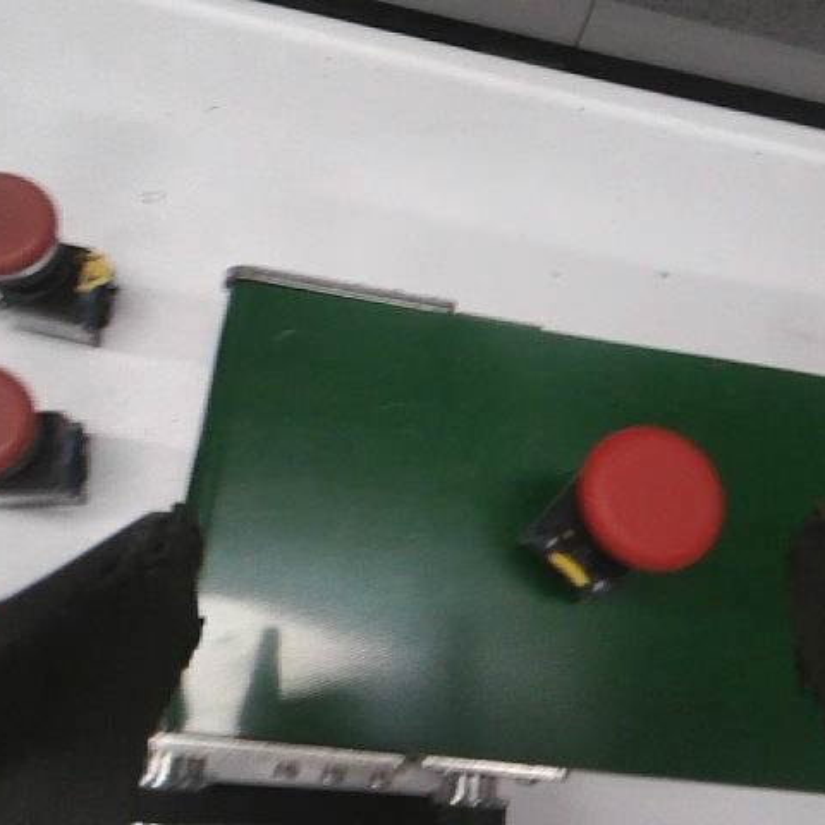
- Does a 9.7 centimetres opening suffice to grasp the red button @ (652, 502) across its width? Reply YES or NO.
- YES
